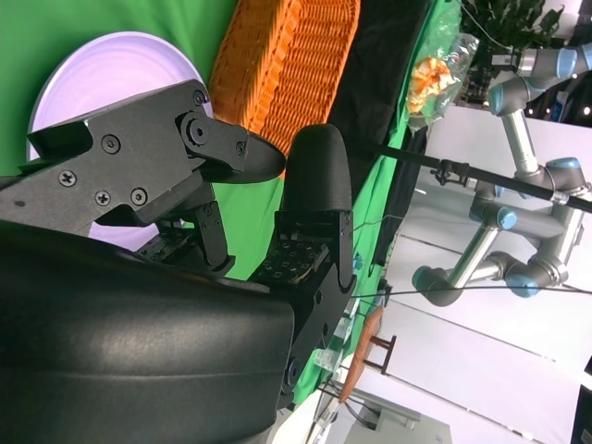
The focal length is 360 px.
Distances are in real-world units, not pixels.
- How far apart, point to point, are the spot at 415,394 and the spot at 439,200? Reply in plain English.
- The estimated distance from the spot at 439,200 to the spot at 415,394 is 1.04 m.
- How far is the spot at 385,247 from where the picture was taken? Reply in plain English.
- The scene depth at the spot at 385,247 is 1.41 m.
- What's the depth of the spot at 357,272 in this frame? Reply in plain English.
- Seen from the camera, the spot at 357,272 lies at a depth of 1.11 m.
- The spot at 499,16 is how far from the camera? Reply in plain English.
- From the viewpoint of this photo, the spot at 499,16 is 3.81 m away.
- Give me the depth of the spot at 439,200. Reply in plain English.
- The camera's distance to the spot at 439,200 comes out to 1.71 m.
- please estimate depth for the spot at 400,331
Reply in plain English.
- From the lens, the spot at 400,331 is about 2.00 m away.
